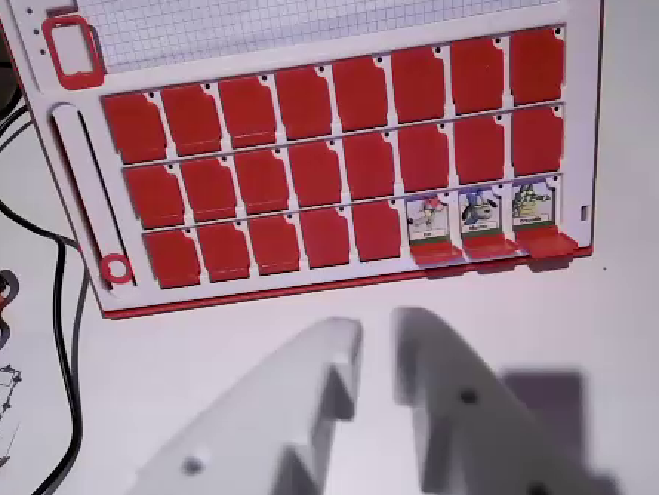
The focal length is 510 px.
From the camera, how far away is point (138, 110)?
0.928 feet

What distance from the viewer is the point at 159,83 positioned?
0.915 feet

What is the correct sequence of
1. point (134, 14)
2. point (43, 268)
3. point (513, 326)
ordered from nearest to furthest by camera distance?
point (134, 14) < point (513, 326) < point (43, 268)

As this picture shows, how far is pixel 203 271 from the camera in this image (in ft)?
1.034

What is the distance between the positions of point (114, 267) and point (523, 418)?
0.954 ft

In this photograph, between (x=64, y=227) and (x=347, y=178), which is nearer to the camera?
(x=347, y=178)

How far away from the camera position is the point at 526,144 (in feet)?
0.954

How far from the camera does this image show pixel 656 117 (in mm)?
357

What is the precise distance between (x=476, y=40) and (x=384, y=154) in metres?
0.074

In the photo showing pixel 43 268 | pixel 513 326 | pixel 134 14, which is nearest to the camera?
pixel 134 14

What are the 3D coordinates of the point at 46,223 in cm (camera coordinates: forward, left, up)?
(36.9, 20.1, 1.7)

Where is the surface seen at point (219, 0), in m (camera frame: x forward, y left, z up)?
(0.267, 0.055, 0.125)

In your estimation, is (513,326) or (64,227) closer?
(513,326)

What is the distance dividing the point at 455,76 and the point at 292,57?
0.087m

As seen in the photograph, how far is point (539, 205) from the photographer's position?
0.996 ft

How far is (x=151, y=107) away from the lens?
28.3 centimetres

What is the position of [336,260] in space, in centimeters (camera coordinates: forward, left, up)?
(31.2, -0.5, -0.8)

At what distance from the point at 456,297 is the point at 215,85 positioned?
18.6 centimetres

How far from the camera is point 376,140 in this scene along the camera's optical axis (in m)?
0.289

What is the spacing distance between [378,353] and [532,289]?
10.3cm

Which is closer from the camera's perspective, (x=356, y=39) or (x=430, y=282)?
(x=356, y=39)

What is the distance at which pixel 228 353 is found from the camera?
31.4 cm

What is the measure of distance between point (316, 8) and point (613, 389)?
261mm
